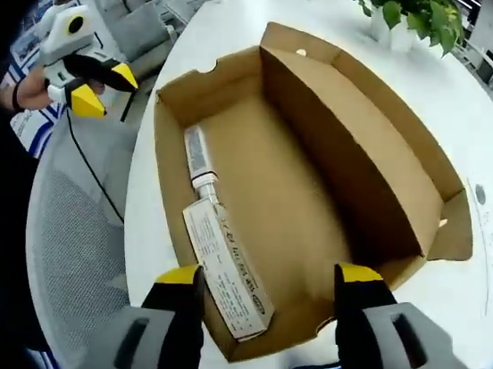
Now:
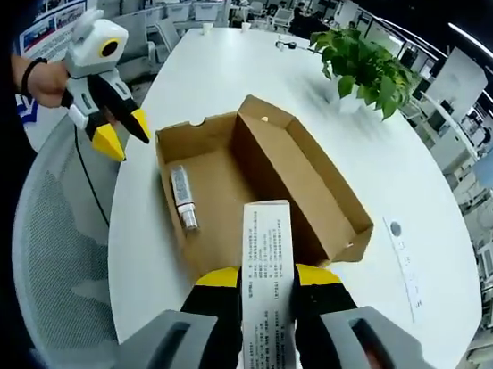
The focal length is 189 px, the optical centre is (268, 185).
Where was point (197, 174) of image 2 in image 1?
[221, 132]
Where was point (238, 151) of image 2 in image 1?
[273, 97]
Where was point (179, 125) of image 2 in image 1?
[184, 76]
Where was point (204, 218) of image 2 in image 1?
[229, 192]
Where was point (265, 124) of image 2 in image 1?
[304, 59]
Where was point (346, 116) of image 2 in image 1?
[401, 55]
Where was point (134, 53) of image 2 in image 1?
[155, 41]
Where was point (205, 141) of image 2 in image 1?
[227, 90]
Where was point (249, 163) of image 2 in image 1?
[289, 107]
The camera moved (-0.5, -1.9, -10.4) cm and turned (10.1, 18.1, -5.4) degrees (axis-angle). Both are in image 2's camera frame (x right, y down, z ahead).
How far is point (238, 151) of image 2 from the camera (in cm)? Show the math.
In image 1: (273, 97)
Lens distortion: too large to triangulate
Estimated depth: about 36.8 cm
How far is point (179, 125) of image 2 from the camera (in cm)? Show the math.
In image 1: (184, 76)
Lens distortion: too large to triangulate
Estimated depth: about 27.8 cm
